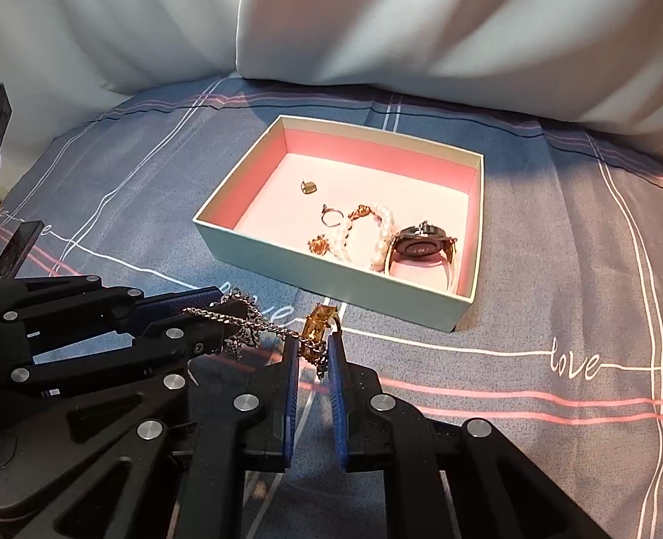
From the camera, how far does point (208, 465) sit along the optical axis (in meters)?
0.05

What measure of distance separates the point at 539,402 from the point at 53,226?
551 millimetres

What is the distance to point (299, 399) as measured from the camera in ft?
0.62

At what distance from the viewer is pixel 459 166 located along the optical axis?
25.8 cm

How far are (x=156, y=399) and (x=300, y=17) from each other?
0.32m

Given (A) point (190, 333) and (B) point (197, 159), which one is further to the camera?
(B) point (197, 159)

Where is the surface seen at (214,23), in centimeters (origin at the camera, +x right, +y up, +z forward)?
(-16.5, 36.1, 33.3)

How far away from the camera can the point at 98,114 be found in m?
0.49

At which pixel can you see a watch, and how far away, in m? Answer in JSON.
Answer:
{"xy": [419, 247], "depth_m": 0.222}

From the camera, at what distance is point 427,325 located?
21.0cm

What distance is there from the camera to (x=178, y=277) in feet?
0.78

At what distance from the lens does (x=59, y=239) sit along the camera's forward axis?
284 mm

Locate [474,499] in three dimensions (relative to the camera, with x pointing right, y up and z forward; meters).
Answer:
(0.032, -0.050, 0.050)

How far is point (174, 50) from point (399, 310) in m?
0.53

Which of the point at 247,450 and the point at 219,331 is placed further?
the point at 219,331

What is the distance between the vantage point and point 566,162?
0.29 meters

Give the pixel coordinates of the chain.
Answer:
(235, 318)

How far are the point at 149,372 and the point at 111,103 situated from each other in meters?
0.71

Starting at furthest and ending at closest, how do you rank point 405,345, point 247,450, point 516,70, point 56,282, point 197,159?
point 197,159
point 516,70
point 405,345
point 56,282
point 247,450

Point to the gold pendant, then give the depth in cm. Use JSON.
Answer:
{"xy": [318, 329], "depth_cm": 12.0}
